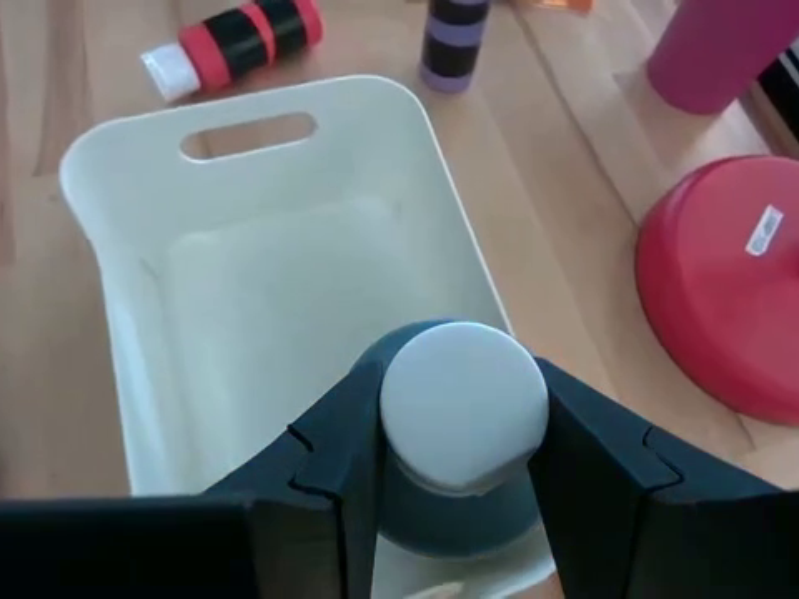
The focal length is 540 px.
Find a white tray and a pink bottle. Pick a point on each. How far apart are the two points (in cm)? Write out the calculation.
White tray: pixel (285, 248), depth: about 27.4 cm
Pink bottle: pixel (724, 39), depth: about 28.8 cm
Offset across the image: about 25.9 cm
Depth offset = 28.8 - 27.4 = 1.4 cm
Distance = sqrt(offset across the image^2 + depth offset^2) = sqrt(25.9^2 + 1.4^2) = 25.9 cm
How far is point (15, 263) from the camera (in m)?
0.262
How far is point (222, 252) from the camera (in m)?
0.270
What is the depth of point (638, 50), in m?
0.354
